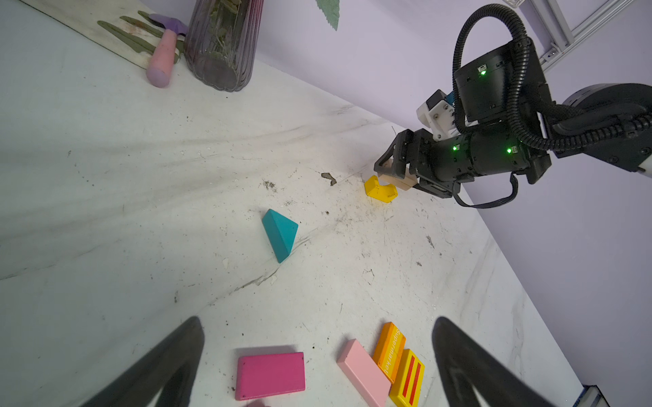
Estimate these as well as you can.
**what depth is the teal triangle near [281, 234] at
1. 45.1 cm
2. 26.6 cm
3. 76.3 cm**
2

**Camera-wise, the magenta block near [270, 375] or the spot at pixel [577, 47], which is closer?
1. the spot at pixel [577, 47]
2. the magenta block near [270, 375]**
2

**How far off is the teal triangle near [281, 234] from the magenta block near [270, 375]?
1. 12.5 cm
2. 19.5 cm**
1

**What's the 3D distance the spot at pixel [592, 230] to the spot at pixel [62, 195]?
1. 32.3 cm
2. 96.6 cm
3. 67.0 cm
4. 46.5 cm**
2

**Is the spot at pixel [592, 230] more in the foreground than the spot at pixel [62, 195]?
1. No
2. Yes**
1

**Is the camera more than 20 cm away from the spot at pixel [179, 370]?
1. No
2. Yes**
1

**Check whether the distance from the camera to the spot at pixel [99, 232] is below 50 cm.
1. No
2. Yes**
2

